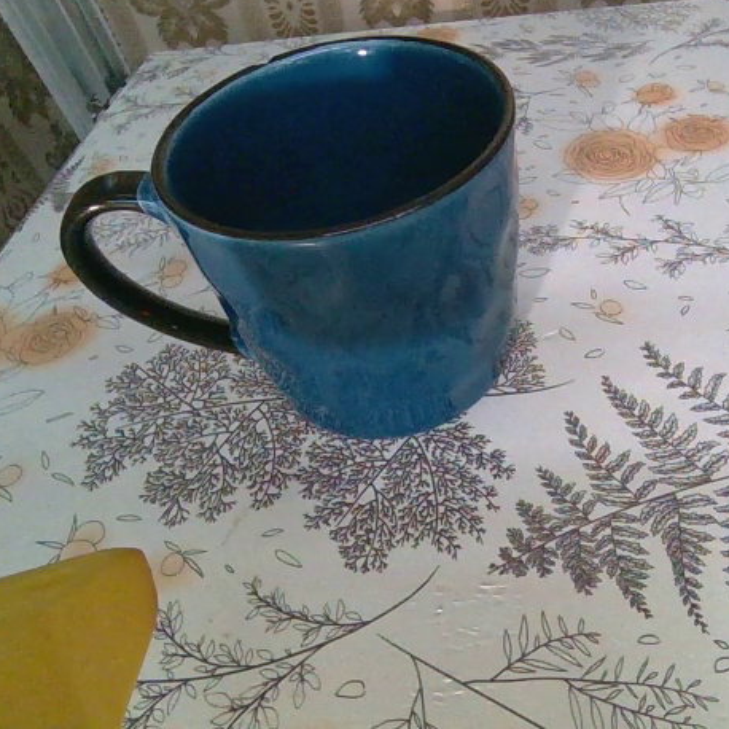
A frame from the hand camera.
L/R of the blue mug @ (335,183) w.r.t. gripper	left
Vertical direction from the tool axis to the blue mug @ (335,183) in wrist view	up
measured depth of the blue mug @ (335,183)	0.191 m
